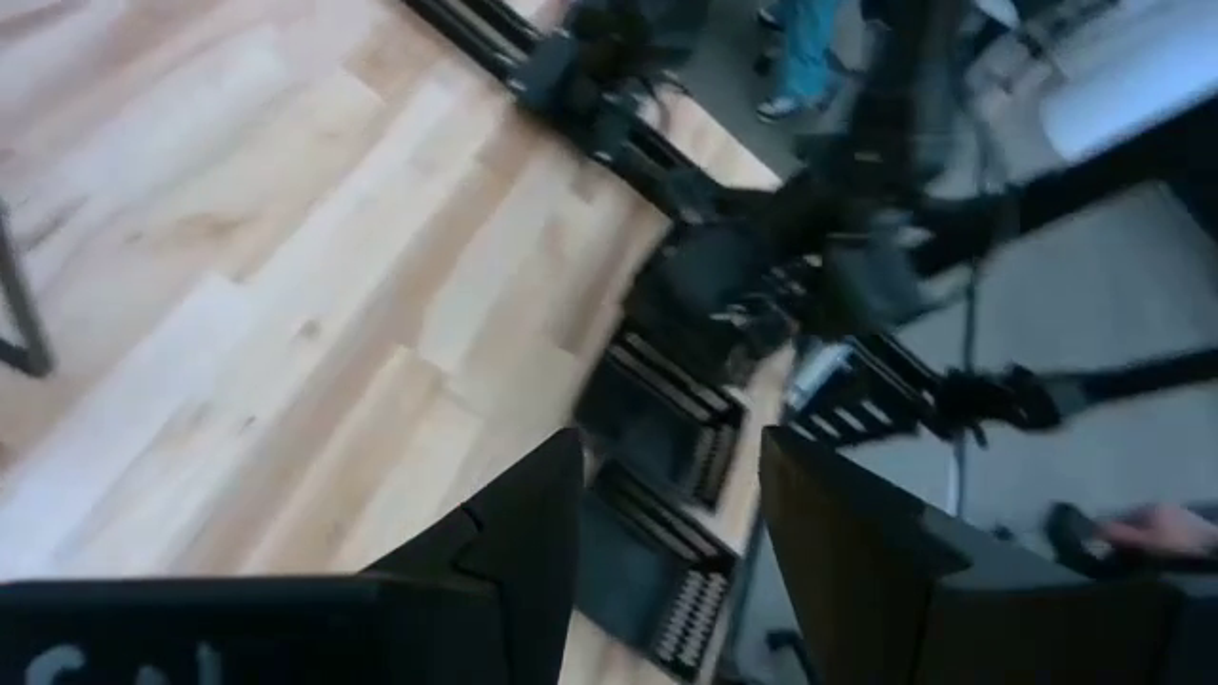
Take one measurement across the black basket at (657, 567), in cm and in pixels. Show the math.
True size ≈ 11.4 cm
Edge pixels: (609, 633), (687, 516)
Apparent size = √((687 - 609)² + (633 - 516)²) = 141 px
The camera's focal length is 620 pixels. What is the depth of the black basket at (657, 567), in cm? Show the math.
Depth = focal length · true size / apparent size = 620 · 11.4 / 141 = 50.1 cm
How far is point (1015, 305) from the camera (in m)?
2.917
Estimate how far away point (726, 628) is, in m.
0.527
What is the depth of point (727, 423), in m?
0.612
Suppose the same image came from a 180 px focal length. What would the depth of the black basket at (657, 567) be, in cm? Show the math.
Depth = focal length · true size / apparent size = 180 · 11.4 / 141 = 14.6 cm
